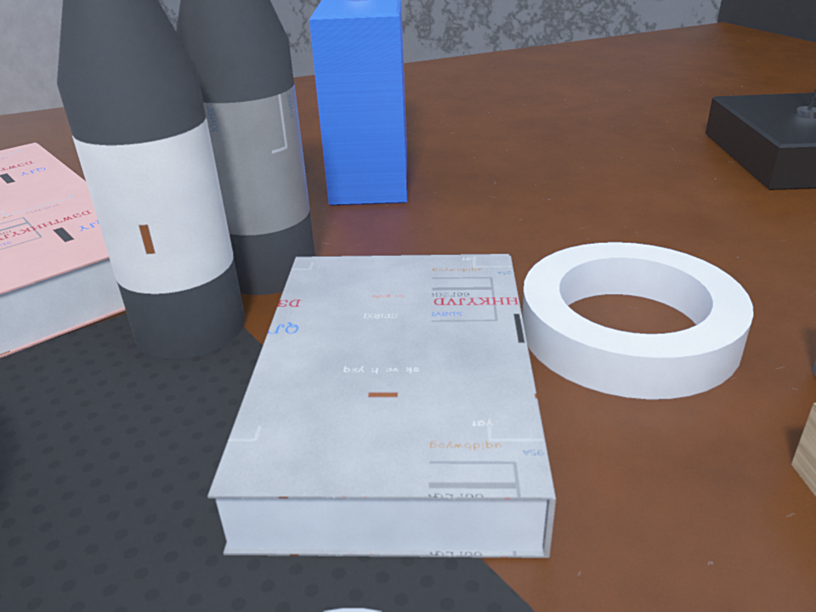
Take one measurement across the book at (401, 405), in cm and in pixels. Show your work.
True size ≈ 11.8 cm
Edge pixels: (241, 405), (537, 405)
Apparent size = 537 − 241 = 296 px
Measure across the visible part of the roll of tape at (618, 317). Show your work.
True size ≈ 10.5 cm
Edge pixels: (523, 304), (747, 336)
Apparent size = √((747 − 523)² + (336 − 304)²) = 226 px
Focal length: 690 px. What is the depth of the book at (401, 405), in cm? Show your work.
Distance = focal length × true size ÷ apparent size = 690 × 11.8 ÷ 296 = 27.5 cm
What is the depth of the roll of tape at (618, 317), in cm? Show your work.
Distance = focal length × true size ÷ apparent size = 690 × 10.5 ÷ 226 = 32.1 cm
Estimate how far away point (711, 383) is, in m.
0.32
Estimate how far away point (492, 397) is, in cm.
27.7
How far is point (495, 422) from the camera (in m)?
0.26
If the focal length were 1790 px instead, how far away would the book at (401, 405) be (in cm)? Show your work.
Distance = focal length × true size ÷ apparent size = 1790 × 11.8 ÷ 296 = 71.4 cm
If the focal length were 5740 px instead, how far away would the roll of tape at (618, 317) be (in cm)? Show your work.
Distance = focal length × true size ÷ apparent size = 5740 × 10.5 ÷ 226 = 266.7 cm
